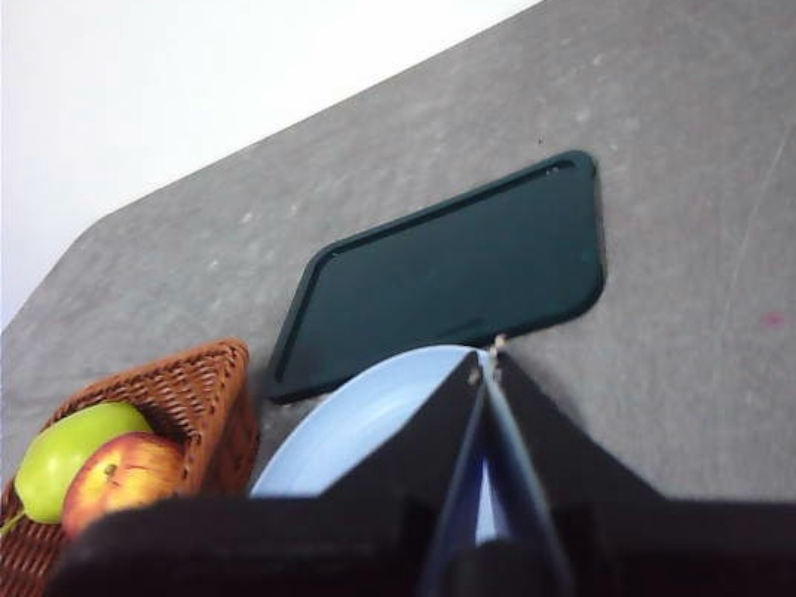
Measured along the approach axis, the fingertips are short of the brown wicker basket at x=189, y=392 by 31 centimeters.
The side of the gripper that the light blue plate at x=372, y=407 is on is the left.
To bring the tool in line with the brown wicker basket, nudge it left.
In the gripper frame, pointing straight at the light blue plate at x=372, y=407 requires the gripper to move down.
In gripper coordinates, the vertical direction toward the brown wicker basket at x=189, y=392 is down.
